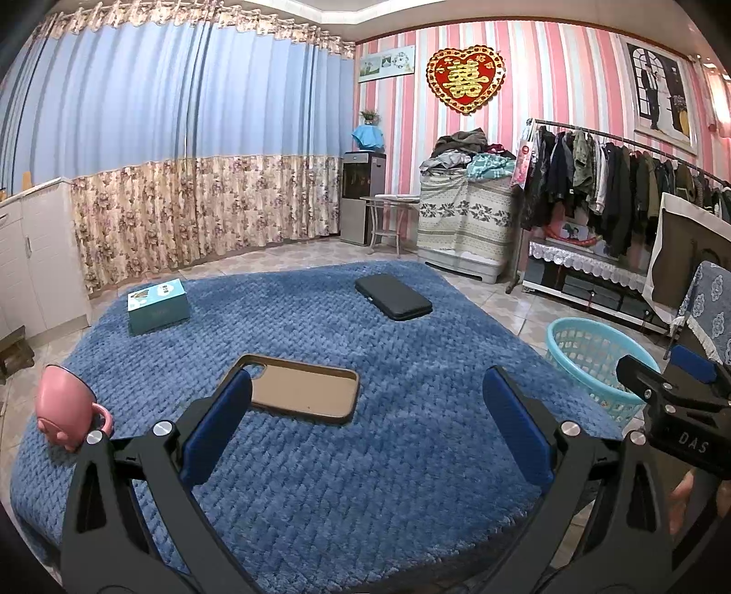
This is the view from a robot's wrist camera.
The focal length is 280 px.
[request] Which lies at a shorter distance from the camera: the teal box near (158, 305) or the brown phone case near (302, 389)?
[reply] When the teal box near (158, 305) and the brown phone case near (302, 389) are compared by distance to the camera, the closer is the brown phone case.
[request] Need the farther of the black case near (393, 297) and the spot at (282, 196) from the camera.
[reply] Given the black case near (393, 297) and the spot at (282, 196), the farther one from the lens is the spot at (282, 196).
[request] Which is closer: the spot at (503, 128), the spot at (468, 440)?
[reply] Of the spot at (503, 128) and the spot at (468, 440), the lower depth value goes to the spot at (468, 440).
[request] If I'm looking through this camera, how far away is the spot at (369, 206)? Report lengths in cm.
[reply] The camera sees the spot at (369, 206) at a depth of 290cm.
[request] Tell me the distance between the spot at (208, 234) and the teal box near (158, 305). Report lengths in cm.
[reply] The 3D distance between the spot at (208, 234) and the teal box near (158, 305) comes to 224cm.
[request] Is it more than 81cm from the camera to the spot at (501, 101)? Write 1 for yes and 0 for no.
[reply] 1
[request] Need to know the nearer one: the spot at (208, 234) or the spot at (430, 306).
[reply] Weighing the spot at (208, 234) against the spot at (430, 306) for camera distance, the nearer is the spot at (430, 306).
[request] How far is it from the brown phone case near (302, 389) over to the black case near (393, 297)? Report lengths in cm.
[reply] The straight-line distance between the brown phone case near (302, 389) and the black case near (393, 297) is 25cm.
